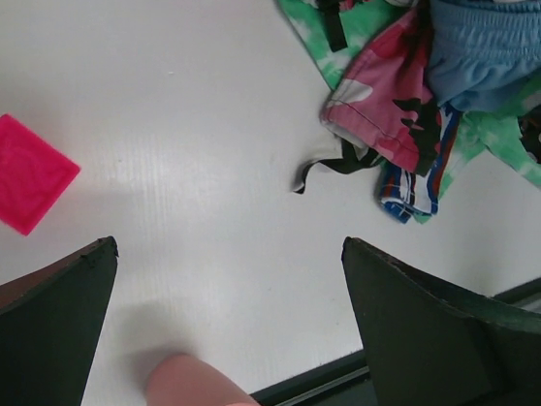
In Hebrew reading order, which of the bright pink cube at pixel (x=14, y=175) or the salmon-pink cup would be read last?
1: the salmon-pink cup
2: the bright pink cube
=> 2
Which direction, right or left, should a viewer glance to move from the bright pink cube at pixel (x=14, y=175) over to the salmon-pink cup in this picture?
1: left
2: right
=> 2
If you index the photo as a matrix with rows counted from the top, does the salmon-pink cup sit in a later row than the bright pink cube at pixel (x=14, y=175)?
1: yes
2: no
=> 1
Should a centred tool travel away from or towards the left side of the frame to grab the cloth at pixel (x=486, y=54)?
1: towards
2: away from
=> 2
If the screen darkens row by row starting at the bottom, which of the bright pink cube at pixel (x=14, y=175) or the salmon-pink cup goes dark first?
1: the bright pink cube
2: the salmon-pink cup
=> 2
